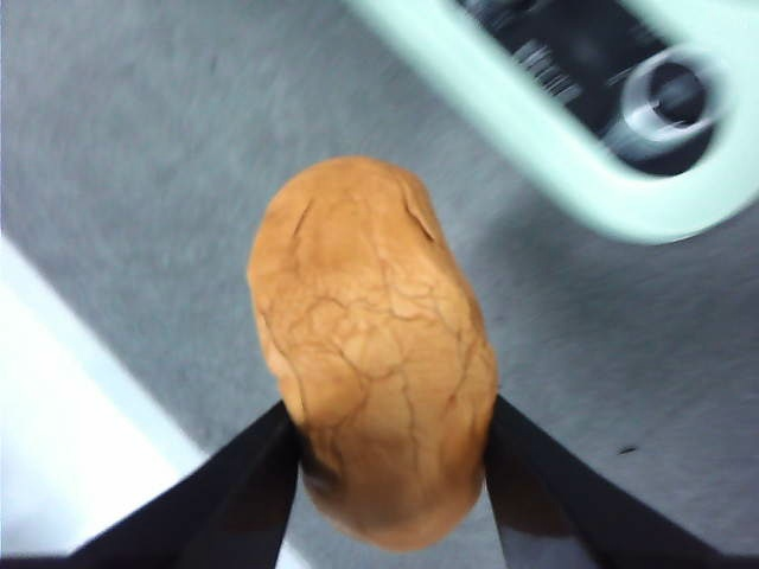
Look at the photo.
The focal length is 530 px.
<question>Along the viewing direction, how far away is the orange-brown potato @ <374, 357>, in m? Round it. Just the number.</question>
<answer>0.10</answer>
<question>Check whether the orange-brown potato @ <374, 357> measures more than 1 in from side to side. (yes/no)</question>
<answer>yes</answer>
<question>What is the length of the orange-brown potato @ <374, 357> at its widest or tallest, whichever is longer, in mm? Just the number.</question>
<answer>85</answer>
